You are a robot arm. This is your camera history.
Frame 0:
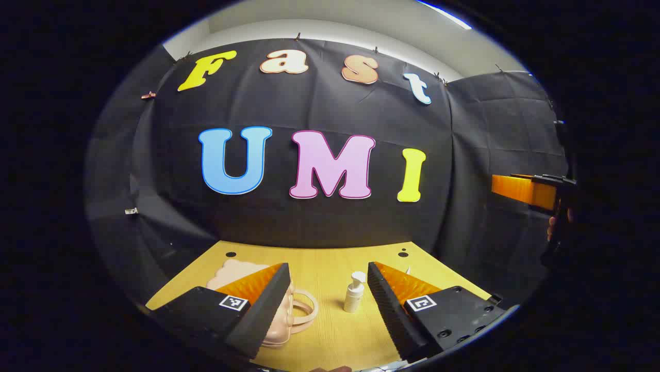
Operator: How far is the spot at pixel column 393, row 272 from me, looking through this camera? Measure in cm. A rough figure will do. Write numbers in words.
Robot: Twelve centimetres.
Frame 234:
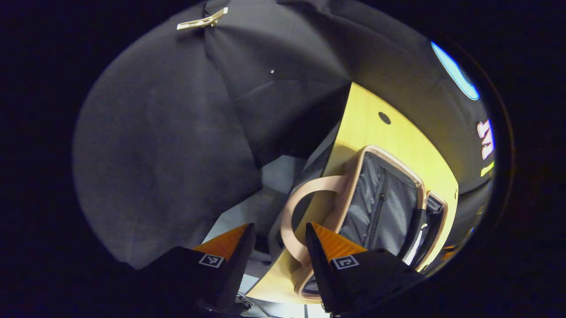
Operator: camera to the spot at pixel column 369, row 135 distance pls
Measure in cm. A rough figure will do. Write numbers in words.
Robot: Thirty-one centimetres.
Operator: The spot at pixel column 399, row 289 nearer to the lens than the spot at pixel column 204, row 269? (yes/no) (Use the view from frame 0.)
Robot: Yes.
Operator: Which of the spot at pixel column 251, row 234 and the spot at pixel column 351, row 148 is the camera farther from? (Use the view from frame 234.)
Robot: The spot at pixel column 351, row 148.
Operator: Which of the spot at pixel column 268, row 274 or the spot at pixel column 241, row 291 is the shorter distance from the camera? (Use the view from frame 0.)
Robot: The spot at pixel column 241, row 291.
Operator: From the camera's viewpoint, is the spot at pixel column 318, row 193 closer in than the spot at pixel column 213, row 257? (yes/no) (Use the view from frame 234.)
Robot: No.
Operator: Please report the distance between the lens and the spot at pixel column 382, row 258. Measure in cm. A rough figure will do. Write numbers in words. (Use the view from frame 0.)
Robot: Sixty-three centimetres.
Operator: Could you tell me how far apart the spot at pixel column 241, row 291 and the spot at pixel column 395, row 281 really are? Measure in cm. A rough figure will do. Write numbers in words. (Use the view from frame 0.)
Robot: Eleven centimetres.
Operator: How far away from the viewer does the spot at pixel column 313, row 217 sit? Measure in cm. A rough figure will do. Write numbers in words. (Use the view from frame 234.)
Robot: Twenty centimetres.
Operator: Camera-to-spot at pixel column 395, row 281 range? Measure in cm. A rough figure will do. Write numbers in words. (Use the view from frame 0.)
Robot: Ten centimetres.
